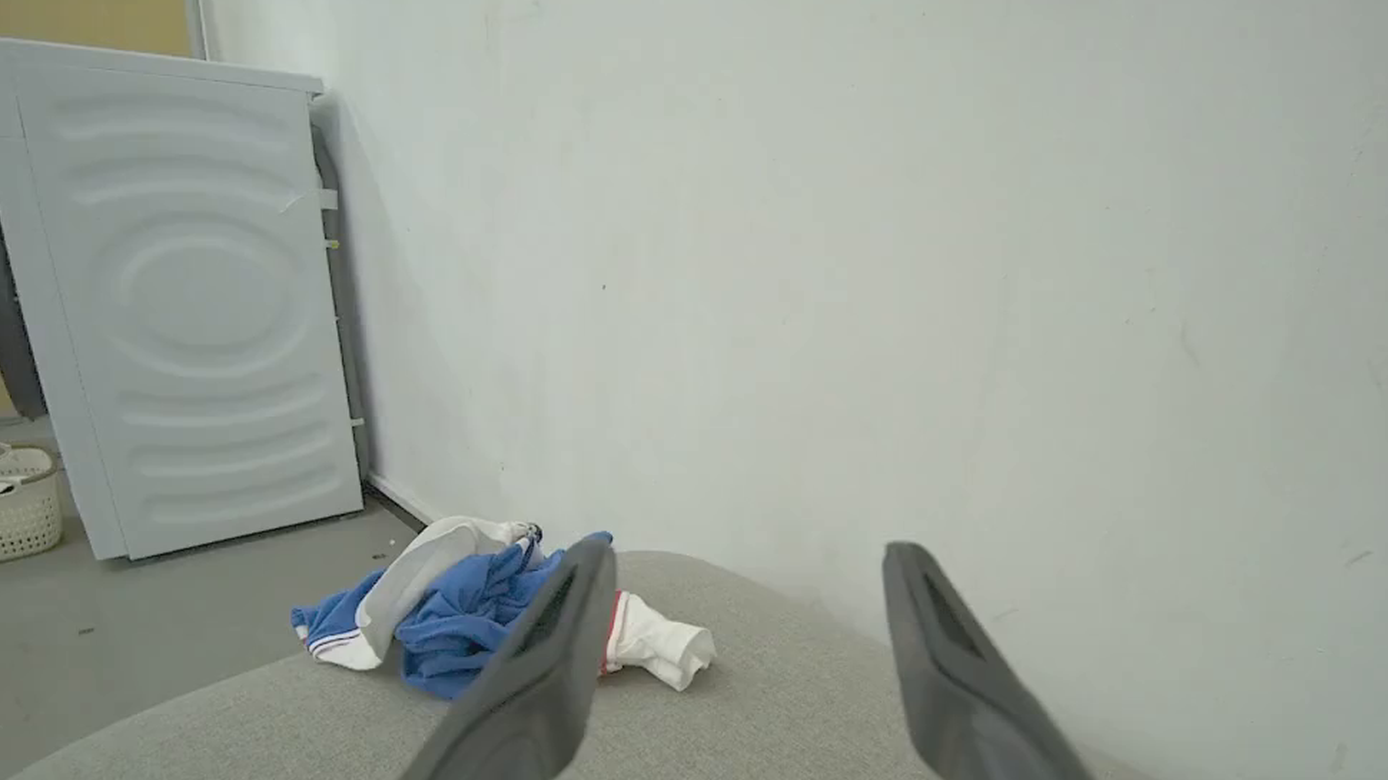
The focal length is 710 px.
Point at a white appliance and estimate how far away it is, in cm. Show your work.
Location: (148, 146)
Edge pixels: (143, 55), (190, 545)
Size in the image = sqrt((190 - 143)**2 + (545 - 55)**2) = 492 px
Actual size ~ 89.1 cm
Depth = focal length * actual size / size in the image = 710 * 89.1 / 492 = 128.6 cm
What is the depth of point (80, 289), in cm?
117.3
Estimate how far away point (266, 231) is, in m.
1.343
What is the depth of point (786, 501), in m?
0.736
